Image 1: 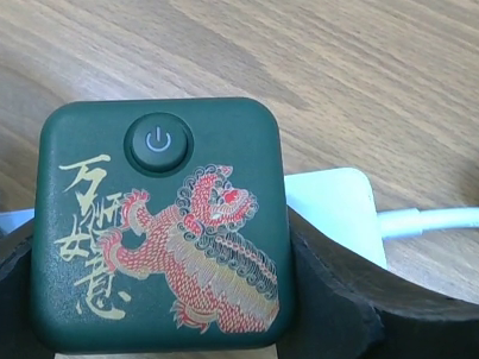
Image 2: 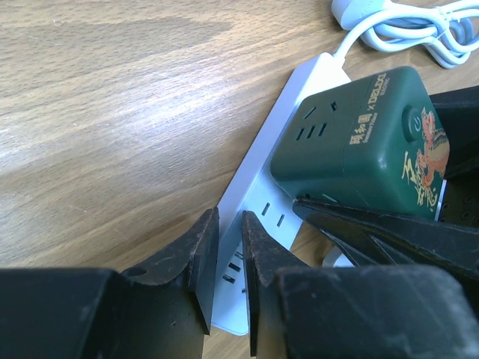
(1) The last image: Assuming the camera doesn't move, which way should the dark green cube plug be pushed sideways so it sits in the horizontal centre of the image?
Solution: left
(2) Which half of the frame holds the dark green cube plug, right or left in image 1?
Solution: left
